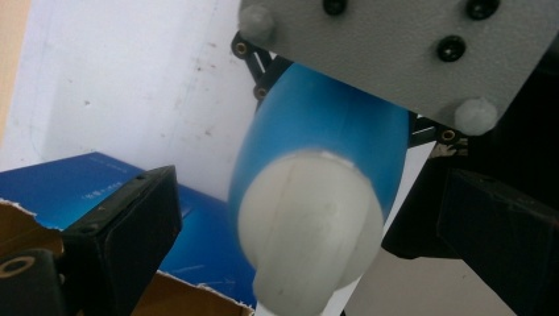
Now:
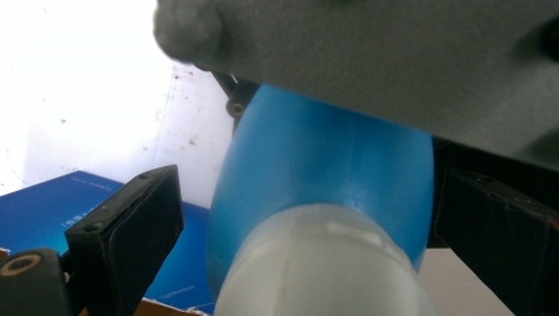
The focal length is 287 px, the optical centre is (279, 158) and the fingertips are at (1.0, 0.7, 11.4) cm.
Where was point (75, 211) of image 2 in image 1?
[94, 187]
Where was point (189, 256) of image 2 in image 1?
[200, 238]
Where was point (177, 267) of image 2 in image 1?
[188, 247]
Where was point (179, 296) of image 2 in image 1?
[191, 273]
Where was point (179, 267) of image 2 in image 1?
[191, 247]
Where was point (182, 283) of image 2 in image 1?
[194, 260]
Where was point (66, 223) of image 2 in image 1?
[86, 196]
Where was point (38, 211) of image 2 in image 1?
[59, 183]
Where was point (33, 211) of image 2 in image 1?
[55, 182]
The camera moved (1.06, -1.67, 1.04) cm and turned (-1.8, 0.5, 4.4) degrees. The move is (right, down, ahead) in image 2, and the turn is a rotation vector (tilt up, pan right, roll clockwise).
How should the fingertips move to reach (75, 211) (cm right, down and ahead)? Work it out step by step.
Match in image 1: (94, 187)
Lens distortion: small
With the camera's turn undone = (94, 187) rotated by (1.8, -0.5, -4.4) degrees = (94, 192)
Shift in x = 94 − 75 = 19 px
Pixels from centre = 94 − 279 = -185 px
Depth = (focal length × move right − pixels from centre × move ahead) / shift = (287 × 1.06 − (-185) × 1.04) / 19 = (304.22 − (-192.4)) / 19 = 496.62 / 19 = 26.1 cm
Right of the camera ≈ -18.8 cm
Down from the camera ≈ 4.9 cm
Offset = (right, down, depth) − fingertips = (-18.8, 4.9, 26.1) − (1.0, 0.7, 11.4) = (-19.8, 4.2, 14.7) cm
Would the fingertips close on that exact spot? no
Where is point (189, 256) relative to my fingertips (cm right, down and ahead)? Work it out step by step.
Match in image 1: (200, 238)
Lens distortion: small
With the camera's turn undone = (200, 238) rotated by (1.8, -0.5, -4.4) degrees = (204, 234)
Shift in y = 234 − 256 = -22 px
Pixels from centre = 234 − 158 = 76 px
Depth = (focal length × move down − pixels from centre × move ahead) / shift = (287 × (-1.67) − 76 × 1.04) / (-22) = (-479.29 − 79.04) / (-22) = -558.33 / (-22) = 25.4 cm
Right of the camera = (x − centre x) × depth / focal length = (189 − 279) × 25.4 / 287 = -8.0 cm
Down from the camera = (y − centre y) × depth / focal length = (256 − 158) × 25.4 / 287 = 8.7 cm
Offset = (right, down, depth) − fingertips = (-8.0, 8.7, 25.4) − (1.0, 0.7, 11.4) = (-9.0, 8.0, 14.0) cm
Would the fingertips close on that exact spot? no
